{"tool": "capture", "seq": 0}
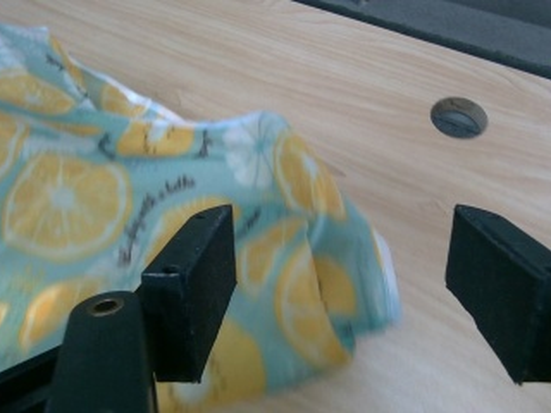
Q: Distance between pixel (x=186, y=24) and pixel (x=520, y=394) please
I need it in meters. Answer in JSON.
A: {"result_m": 0.446}
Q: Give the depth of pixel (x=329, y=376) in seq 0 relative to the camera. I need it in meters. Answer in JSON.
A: {"result_m": 0.226}
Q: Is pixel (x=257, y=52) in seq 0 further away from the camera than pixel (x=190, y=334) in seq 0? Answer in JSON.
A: {"result": true}
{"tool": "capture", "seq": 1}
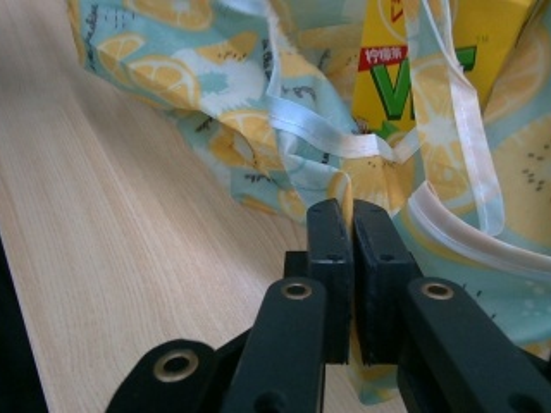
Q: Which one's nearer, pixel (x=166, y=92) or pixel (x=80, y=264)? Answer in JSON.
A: {"result": "pixel (x=166, y=92)"}
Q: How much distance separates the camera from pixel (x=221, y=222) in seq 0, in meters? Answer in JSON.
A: {"result_m": 0.092}
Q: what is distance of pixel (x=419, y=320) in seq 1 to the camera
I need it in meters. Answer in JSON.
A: {"result_m": 0.062}
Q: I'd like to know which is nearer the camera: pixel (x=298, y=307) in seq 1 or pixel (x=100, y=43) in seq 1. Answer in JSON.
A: {"result": "pixel (x=298, y=307) in seq 1"}
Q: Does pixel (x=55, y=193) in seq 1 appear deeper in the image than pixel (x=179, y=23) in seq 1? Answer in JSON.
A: {"result": true}
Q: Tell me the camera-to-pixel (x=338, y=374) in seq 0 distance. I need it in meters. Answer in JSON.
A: {"result_m": 0.226}
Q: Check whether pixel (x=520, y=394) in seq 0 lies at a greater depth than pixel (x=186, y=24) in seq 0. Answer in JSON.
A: {"result": false}
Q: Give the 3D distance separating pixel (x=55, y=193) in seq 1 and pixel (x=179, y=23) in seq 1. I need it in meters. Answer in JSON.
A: {"result_m": 0.121}
